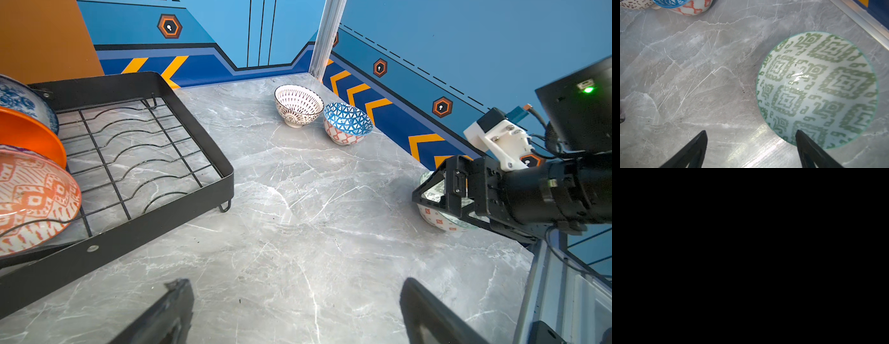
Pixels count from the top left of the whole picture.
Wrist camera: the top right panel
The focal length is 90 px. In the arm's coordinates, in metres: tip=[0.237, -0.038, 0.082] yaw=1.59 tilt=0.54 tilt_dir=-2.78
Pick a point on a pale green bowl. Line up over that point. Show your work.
Pale green bowl: pixel (823, 87)
Spot straight below the gripper: (758, 114)
Gap right in the image ≈ 0.097 m
Gap up in the image ≈ 0.044 m
Image right, in the arm's axes = (cos(yaw), sin(yaw)) = (cos(1.59), sin(1.59)) = (-0.019, 1.000)
Image up, in the arm's axes = (-sin(yaw), cos(yaw)) = (-1.000, -0.019)
Move = gap right × image right + gap up × image up = 0.097 × (-0.019, 1.000) + 0.044 × (-1.000, -0.019) = (-0.046, 0.096) m
Goal = tip + move = (0.237, -0.038) + (-0.046, 0.096) = (0.191, 0.058) m
Length of the move = √((-0.046)² + 0.096²) = 0.106 m
Lined up before moving (within 0.02 m)? 0.106 ≥ 0.02, so no
